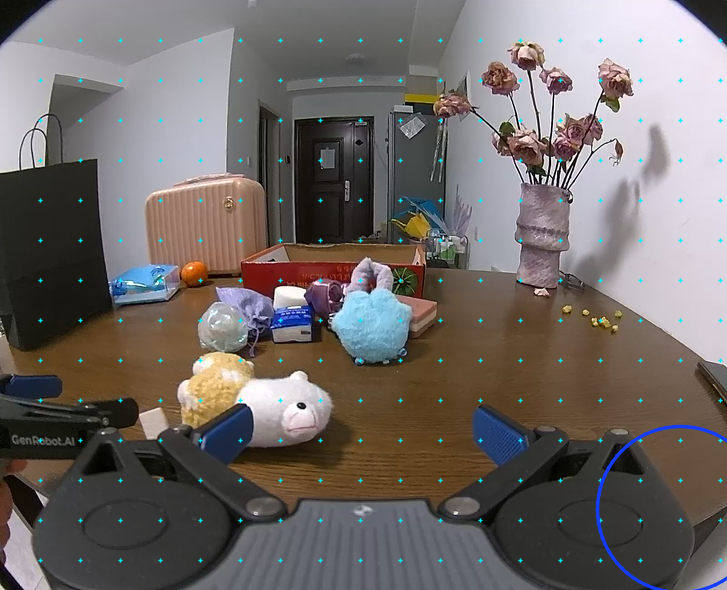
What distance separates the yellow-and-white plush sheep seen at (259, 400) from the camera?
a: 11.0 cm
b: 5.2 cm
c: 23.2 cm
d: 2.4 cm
c
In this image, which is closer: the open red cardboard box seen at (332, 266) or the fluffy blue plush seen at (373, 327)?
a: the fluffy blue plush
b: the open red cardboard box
a
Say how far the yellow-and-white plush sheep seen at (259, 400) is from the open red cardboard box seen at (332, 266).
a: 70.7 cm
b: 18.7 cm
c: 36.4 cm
c
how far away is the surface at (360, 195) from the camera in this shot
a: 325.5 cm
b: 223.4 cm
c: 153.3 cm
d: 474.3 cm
d
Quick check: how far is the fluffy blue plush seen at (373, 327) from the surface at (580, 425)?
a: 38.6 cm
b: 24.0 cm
b
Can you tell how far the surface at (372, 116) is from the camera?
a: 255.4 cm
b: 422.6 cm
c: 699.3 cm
b
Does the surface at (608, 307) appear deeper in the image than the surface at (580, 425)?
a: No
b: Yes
b
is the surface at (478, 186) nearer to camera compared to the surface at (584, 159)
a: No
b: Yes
a
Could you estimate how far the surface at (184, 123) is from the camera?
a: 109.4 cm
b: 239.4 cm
b
